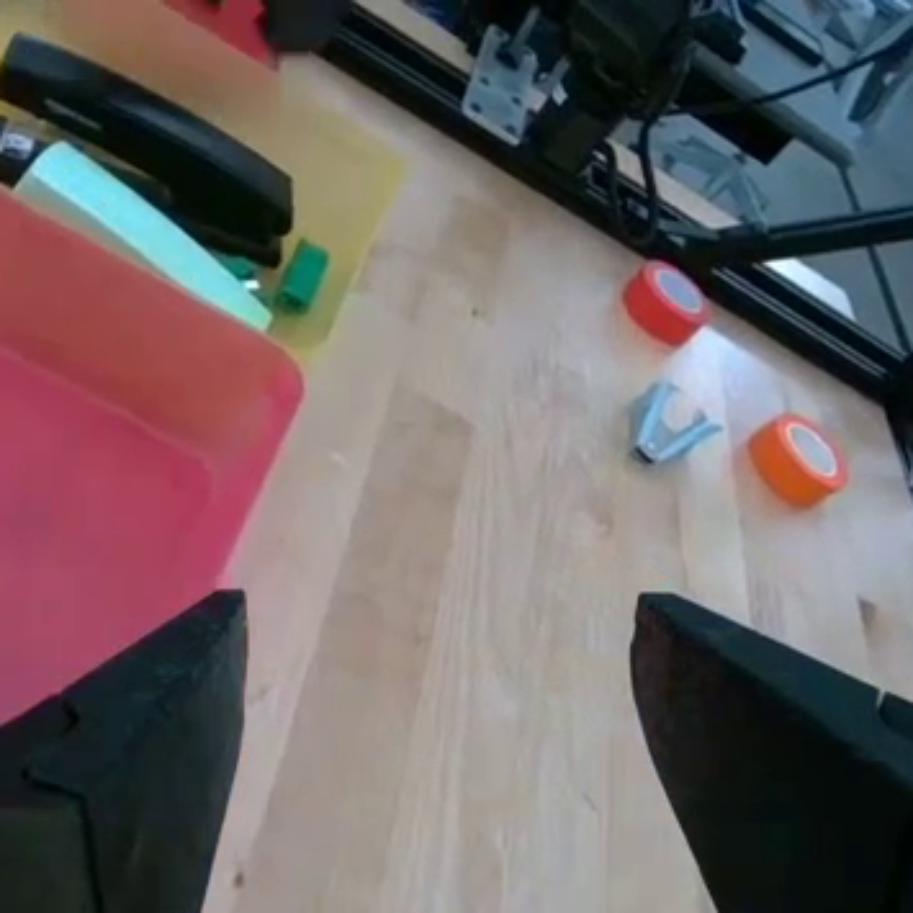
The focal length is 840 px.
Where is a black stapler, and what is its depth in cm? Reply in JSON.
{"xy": [204, 178], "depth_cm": 39.6}
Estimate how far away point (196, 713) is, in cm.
8.3
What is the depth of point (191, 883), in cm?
8.4
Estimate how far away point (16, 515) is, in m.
0.301
